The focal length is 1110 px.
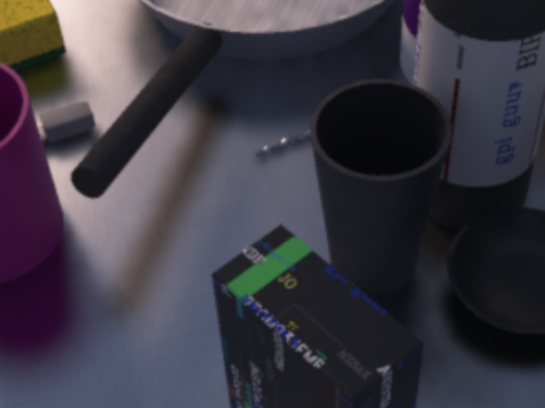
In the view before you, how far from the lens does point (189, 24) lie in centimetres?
75.4

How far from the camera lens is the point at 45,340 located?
2.108 ft

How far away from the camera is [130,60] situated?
31.36 inches

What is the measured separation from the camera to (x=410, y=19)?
2.410 ft

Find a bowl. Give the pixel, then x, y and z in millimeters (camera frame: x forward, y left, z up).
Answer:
(527, 270), at (656, -150, -39)

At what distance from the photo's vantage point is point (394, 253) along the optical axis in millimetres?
620
